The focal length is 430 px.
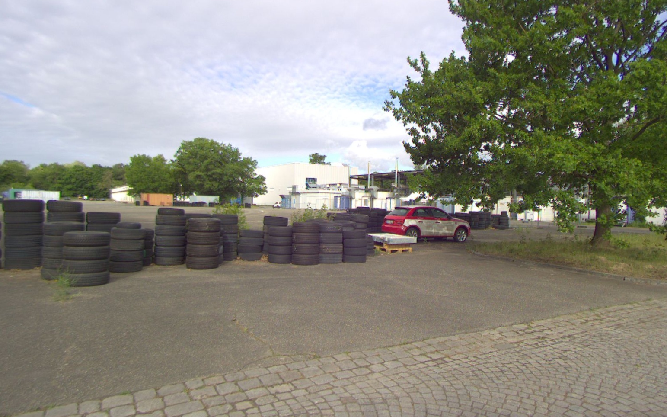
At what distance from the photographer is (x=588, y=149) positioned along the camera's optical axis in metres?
9.37

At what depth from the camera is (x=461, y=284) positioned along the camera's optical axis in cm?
779

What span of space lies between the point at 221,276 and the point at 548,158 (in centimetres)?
712

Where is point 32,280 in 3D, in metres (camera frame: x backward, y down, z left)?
(-6.87, 1.11, 4.80)

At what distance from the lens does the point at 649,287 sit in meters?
8.22

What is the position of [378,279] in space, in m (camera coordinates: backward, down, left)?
(-8.04, 1.29, -0.86)

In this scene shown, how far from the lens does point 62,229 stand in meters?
6.73

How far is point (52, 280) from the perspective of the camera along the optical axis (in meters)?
6.80

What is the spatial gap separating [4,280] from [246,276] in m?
3.80

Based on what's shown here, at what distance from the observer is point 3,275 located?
729 centimetres

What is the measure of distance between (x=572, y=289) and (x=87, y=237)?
27.3ft

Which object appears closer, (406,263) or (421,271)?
(421,271)

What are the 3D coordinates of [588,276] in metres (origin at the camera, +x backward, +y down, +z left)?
(-9.17, 1.42, -5.55)

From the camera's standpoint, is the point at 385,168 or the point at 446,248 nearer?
the point at 446,248

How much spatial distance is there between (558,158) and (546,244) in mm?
5369

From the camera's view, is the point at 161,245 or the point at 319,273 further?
the point at 161,245

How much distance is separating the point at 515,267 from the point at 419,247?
412 centimetres

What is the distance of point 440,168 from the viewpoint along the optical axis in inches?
576

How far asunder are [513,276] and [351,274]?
334cm

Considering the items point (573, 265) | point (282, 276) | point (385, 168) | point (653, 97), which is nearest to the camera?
point (282, 276)

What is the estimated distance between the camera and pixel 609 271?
1002 centimetres

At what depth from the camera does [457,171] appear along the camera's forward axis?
14635 mm

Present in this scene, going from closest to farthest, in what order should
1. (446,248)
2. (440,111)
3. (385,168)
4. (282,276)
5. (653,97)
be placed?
(282,276)
(653,97)
(440,111)
(446,248)
(385,168)
